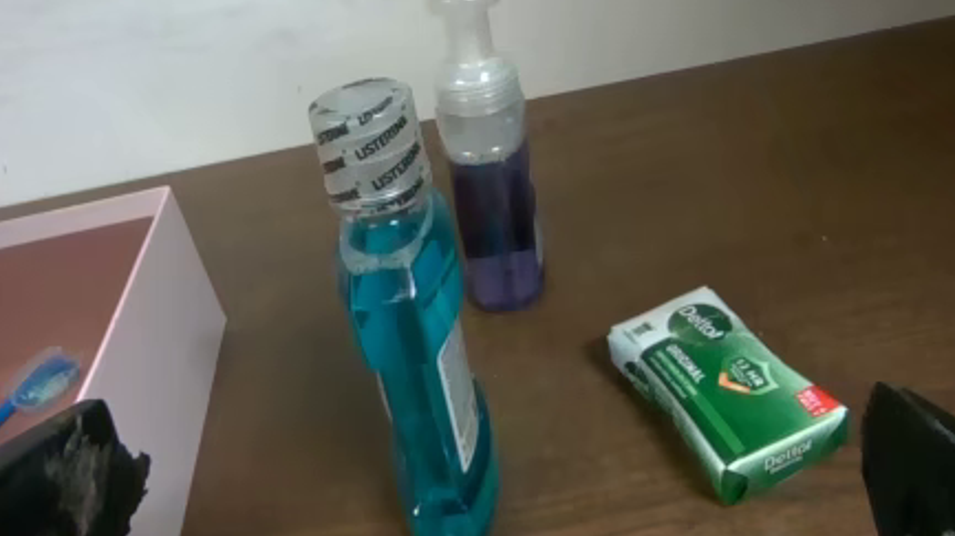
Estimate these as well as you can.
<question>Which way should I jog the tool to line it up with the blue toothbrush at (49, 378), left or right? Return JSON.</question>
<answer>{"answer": "left"}</answer>
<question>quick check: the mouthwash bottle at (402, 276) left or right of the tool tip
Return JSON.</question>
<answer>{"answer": "left"}</answer>
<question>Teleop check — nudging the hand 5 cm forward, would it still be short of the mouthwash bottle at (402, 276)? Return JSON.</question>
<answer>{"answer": true}</answer>
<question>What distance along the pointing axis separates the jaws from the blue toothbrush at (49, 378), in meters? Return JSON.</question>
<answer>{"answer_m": 0.236}</answer>
